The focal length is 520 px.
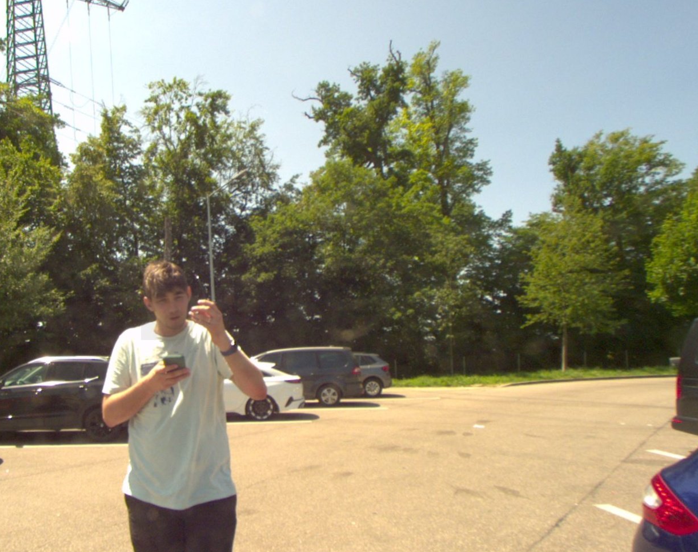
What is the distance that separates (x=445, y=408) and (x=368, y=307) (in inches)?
484

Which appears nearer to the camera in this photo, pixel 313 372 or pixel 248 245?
pixel 313 372

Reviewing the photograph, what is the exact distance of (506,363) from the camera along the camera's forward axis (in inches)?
1515

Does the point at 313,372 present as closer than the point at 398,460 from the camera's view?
No

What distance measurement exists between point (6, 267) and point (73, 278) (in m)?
6.75

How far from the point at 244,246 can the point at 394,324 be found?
10.1 metres

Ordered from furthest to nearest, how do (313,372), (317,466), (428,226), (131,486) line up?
(428,226), (313,372), (317,466), (131,486)

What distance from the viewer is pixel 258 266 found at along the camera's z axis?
27.1 m

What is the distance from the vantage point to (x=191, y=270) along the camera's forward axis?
28.7 metres

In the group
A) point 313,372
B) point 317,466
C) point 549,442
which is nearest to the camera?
point 317,466

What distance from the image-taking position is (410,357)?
3510cm

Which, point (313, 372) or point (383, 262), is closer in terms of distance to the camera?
point (313, 372)

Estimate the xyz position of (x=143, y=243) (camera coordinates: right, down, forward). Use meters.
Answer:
(-11.44, -2.02, 27.98)

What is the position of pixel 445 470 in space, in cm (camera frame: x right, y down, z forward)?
(127, 265, 736)

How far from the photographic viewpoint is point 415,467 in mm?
7511

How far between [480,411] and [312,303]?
655 inches

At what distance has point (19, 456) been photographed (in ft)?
24.5

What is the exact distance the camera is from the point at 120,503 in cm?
178

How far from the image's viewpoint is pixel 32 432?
804 cm

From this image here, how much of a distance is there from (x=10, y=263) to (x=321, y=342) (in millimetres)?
18398

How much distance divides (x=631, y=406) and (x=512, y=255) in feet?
85.3

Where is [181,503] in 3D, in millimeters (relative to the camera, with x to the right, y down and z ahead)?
(-614, 849, 1780)

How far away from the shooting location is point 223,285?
27.9m
